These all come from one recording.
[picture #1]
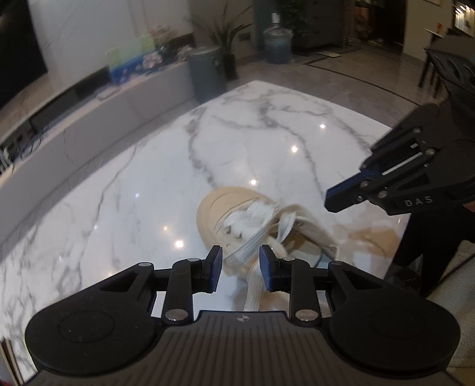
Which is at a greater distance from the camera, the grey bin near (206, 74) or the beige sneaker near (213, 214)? the grey bin
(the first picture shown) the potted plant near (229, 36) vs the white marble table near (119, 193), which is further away the potted plant
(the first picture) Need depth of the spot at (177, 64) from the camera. 52.4 inches
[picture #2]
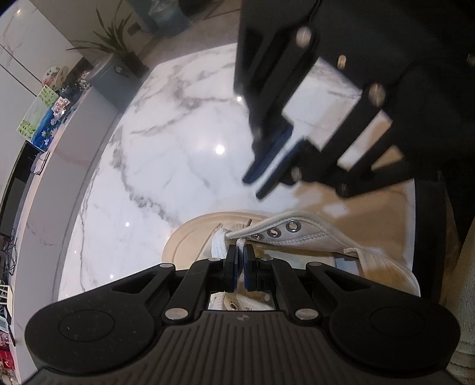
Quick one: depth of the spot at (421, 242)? 6.7 inches
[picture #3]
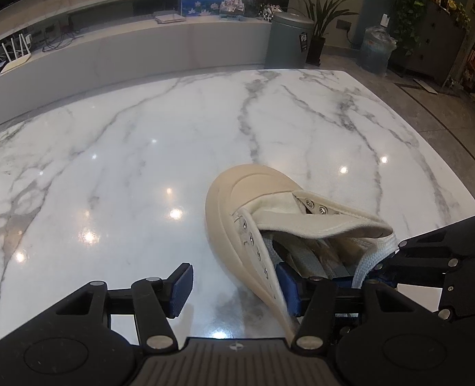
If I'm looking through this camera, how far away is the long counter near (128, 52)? 44.6 inches
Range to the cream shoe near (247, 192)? 8.5 inches
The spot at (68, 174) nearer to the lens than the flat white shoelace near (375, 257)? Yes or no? no
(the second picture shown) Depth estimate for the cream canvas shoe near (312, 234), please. 5.7 inches
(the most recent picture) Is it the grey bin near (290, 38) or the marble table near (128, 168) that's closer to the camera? the marble table
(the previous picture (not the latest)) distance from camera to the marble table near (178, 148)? 13.3 inches
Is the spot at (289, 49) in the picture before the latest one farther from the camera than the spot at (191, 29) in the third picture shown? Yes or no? no
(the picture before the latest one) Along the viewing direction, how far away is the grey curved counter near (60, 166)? 39.1 inches
